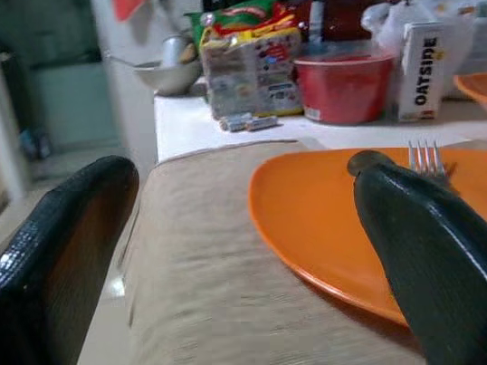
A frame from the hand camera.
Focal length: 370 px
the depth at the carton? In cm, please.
43 centimeters.
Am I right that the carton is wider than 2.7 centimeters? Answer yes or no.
Yes.
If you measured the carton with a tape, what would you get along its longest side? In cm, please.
11 centimeters.
